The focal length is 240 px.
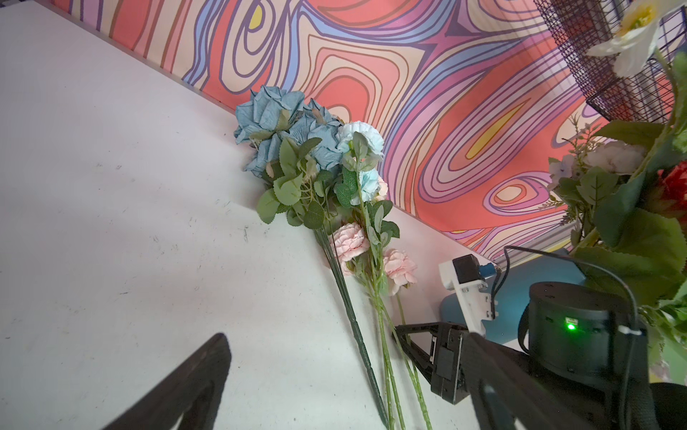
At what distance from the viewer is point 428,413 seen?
0.311 m

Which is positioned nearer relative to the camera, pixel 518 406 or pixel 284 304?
pixel 518 406

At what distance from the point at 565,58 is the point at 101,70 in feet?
2.254

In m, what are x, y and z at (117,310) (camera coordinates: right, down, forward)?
(-0.180, 0.073, 0.188)

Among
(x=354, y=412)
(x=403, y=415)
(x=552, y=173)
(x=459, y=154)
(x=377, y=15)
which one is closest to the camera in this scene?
(x=354, y=412)

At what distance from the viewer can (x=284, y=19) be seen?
0.360 metres

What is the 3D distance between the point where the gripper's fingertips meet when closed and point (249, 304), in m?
0.190

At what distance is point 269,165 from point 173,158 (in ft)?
0.368

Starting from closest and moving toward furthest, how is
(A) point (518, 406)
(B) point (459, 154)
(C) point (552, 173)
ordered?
1. (A) point (518, 406)
2. (C) point (552, 173)
3. (B) point (459, 154)

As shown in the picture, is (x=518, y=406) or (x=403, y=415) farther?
(x=403, y=415)

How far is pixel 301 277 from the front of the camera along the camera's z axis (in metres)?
0.308

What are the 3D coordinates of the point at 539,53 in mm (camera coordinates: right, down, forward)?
(339, -257, 419)

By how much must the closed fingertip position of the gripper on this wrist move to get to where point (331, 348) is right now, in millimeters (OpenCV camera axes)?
(-16, 98, 185)

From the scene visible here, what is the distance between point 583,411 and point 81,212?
1.477 ft

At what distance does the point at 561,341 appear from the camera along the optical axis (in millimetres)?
198

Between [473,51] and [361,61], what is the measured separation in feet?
0.634

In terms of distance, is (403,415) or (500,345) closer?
(500,345)

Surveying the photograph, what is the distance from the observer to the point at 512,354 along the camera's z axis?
0.246 m

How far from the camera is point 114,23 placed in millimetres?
345

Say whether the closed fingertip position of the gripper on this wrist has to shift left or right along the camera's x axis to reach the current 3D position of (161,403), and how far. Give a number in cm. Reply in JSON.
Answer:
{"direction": "left", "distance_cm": 4.8}

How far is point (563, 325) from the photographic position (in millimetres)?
197

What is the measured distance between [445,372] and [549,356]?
3.75 inches

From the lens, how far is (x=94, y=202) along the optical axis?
0.713 ft

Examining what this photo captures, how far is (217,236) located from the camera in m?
0.270

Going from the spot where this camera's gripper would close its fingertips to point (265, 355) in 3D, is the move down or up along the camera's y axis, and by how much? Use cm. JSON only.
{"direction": "down", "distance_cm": 8.0}

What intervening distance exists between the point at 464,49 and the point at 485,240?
1.819ft

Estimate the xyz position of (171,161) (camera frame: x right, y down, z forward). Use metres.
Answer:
(-0.209, -0.056, 0.286)
